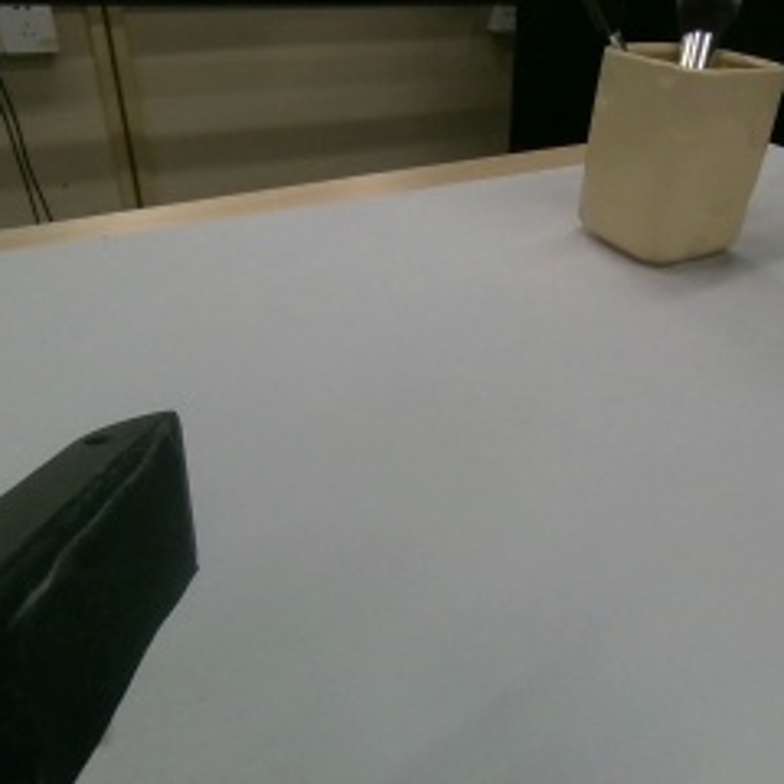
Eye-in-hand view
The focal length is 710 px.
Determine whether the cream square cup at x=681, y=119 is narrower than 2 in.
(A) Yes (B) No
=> (B) No
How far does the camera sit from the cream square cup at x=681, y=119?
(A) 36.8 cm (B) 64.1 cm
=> (A) 36.8 cm
